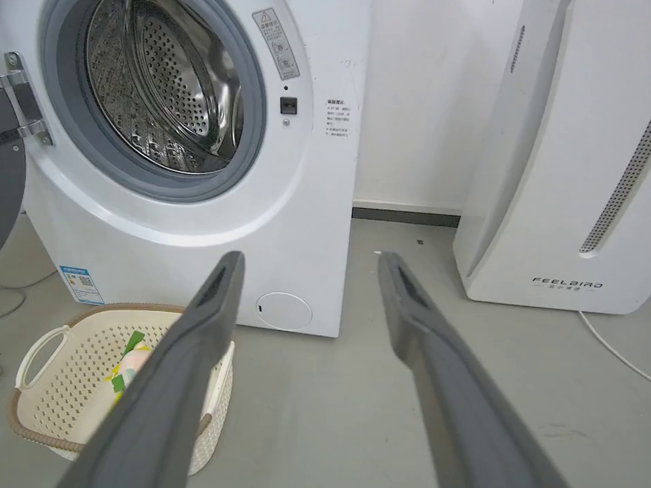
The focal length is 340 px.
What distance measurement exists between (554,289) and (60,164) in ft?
3.289

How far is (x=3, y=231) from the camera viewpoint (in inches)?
18.99

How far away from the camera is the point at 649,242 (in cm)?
65.9

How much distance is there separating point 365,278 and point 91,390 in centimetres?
63.0

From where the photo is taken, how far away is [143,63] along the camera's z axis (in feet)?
2.160

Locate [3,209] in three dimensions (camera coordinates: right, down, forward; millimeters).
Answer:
(-489, -53, 474)

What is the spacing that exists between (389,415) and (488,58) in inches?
31.48

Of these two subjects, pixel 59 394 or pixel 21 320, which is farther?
pixel 21 320

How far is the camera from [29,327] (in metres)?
0.712

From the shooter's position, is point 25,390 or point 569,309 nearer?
point 25,390

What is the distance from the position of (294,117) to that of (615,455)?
74.1 cm

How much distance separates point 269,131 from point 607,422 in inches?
29.77

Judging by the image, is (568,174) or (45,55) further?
(568,174)

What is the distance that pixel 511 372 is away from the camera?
684 mm

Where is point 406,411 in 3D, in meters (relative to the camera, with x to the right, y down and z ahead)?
(0.143, 0.299, 0.614)

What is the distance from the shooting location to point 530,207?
2.123ft

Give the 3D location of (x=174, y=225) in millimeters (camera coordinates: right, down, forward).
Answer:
(-268, -34, 585)

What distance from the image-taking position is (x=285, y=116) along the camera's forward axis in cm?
45.8

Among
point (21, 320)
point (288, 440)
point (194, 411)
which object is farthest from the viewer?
point (21, 320)

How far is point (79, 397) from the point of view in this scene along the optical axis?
0.552 m

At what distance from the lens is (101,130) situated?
1.811 ft

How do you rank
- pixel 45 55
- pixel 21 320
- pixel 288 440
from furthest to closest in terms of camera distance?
1. pixel 21 320
2. pixel 288 440
3. pixel 45 55
